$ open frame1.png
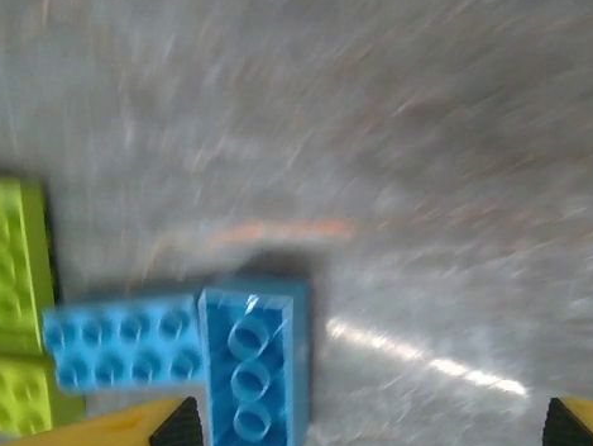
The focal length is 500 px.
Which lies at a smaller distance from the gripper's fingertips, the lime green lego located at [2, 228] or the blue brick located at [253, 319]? the blue brick
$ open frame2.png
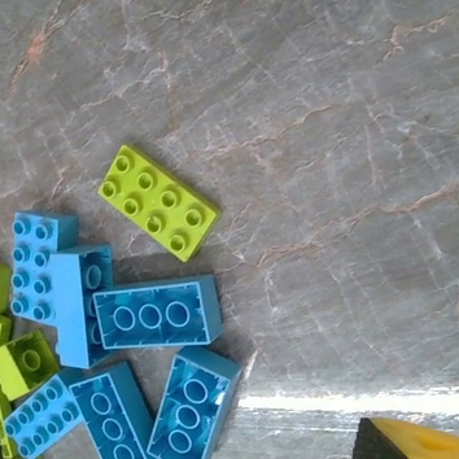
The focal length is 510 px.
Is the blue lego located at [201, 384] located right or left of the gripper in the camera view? right
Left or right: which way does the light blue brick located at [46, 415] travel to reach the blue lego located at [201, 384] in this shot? right
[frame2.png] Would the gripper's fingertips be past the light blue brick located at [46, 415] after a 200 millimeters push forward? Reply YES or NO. YES
